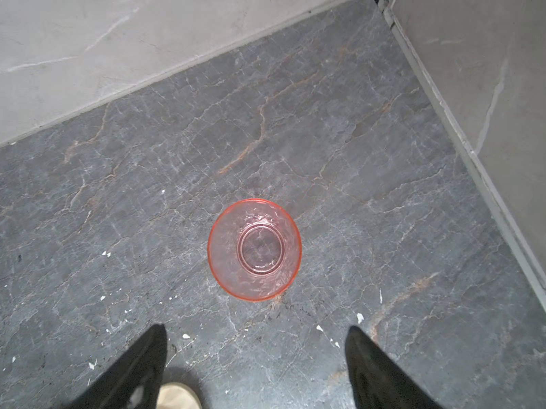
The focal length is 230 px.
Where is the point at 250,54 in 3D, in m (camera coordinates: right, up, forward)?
(-0.034, 0.209, 0.341)

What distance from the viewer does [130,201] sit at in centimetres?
30.7

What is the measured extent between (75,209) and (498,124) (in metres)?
0.574

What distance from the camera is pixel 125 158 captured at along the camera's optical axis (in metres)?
0.318

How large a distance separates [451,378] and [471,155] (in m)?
0.272

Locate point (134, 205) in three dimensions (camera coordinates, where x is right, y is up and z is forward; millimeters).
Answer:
(-192, -1, 306)

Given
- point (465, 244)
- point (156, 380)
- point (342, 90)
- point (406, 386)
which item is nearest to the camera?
point (406, 386)

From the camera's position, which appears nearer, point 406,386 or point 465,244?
point 406,386

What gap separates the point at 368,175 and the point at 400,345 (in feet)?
0.612

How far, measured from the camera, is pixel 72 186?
0.314m

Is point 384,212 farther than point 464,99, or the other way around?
point 464,99

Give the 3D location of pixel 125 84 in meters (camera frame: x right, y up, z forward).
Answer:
(-0.227, 0.172, 0.337)

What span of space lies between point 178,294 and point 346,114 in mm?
312

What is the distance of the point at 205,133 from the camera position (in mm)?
321

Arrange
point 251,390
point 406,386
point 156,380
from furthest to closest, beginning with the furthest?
point 251,390 → point 156,380 → point 406,386

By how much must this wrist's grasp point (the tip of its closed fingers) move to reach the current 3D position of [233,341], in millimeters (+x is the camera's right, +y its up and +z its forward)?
(-42, -102, 178)

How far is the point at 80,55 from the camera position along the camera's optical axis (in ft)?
0.936

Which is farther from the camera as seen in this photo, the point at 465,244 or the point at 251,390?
the point at 465,244

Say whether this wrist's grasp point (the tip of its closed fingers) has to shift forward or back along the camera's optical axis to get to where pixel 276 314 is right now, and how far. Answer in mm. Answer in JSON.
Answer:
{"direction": "forward", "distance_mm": 182}

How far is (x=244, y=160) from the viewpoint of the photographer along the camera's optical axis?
1.025ft

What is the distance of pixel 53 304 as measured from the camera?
0.286 m

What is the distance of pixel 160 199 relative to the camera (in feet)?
1.005

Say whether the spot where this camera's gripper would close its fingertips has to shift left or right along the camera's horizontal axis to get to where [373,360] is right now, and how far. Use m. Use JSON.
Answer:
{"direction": "right", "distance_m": 0.037}

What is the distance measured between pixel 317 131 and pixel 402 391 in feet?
0.949

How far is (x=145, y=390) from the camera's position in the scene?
8.1cm

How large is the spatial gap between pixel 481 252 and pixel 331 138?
0.213 metres

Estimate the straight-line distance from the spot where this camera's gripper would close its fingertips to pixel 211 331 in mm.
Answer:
215
